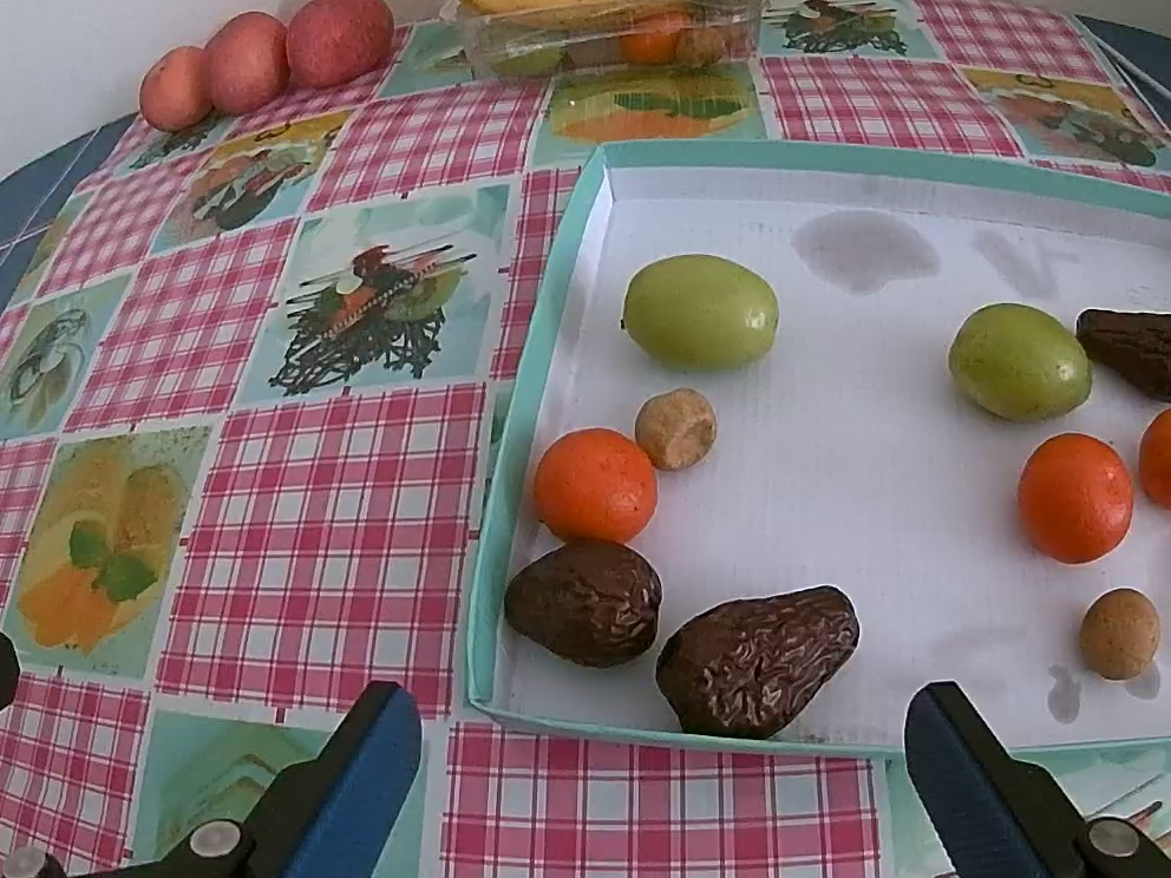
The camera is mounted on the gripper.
<question>Is the dark fruit at (743, 664) too wide relative to a 6 cm gripper opening?</question>
<answer>No</answer>
<question>On screen, must the tray at (854, 472) move down or up to reach the dark fruit at (743, 664)?</question>
<answer>Down</answer>
<question>Left or right: in which direction does the tray at (854, 472) need to move to be horizontally centred, with the camera kept still?</question>
<answer>Left</answer>
